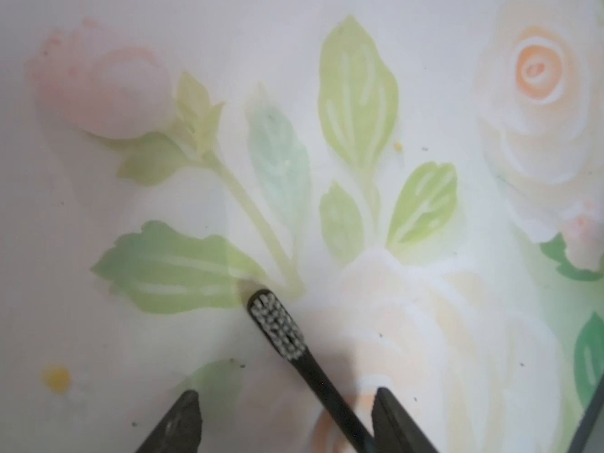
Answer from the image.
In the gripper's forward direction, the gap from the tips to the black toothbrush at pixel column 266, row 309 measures 2 centimeters.
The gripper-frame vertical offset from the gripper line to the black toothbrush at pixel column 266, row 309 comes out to 2 centimeters up.
